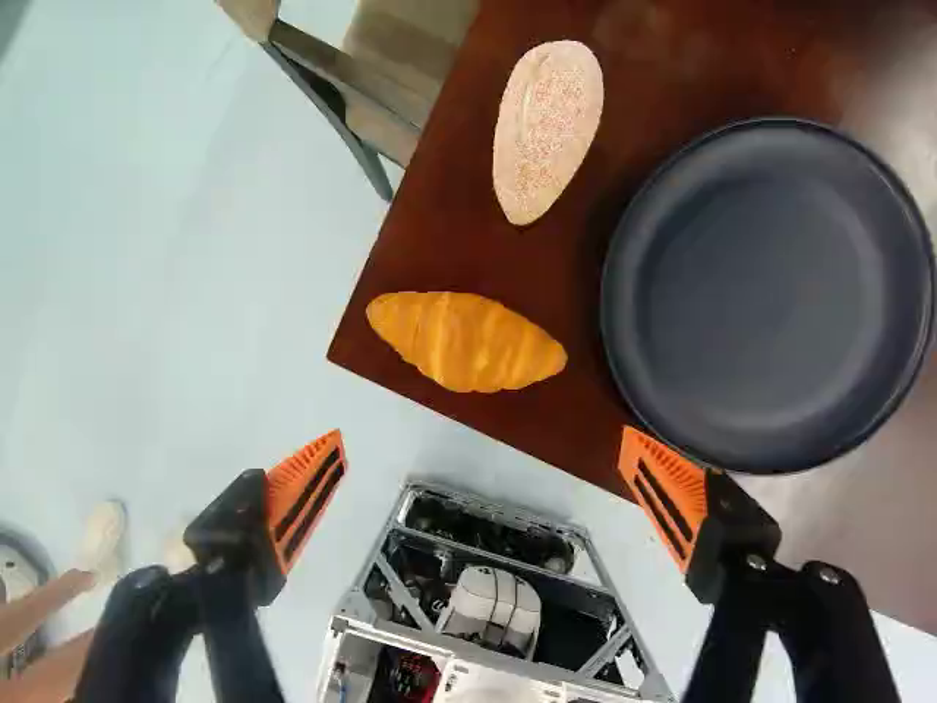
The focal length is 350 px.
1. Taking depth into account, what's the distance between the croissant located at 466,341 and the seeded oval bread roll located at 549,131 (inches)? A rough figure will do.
~5 in.
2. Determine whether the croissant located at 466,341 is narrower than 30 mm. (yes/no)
No.
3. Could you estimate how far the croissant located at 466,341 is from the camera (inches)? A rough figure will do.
~9 in.
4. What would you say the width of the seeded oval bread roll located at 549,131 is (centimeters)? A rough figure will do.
~6 cm.
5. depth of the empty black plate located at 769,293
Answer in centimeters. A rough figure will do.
~26 cm.
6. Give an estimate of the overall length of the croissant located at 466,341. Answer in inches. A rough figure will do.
~5 in.
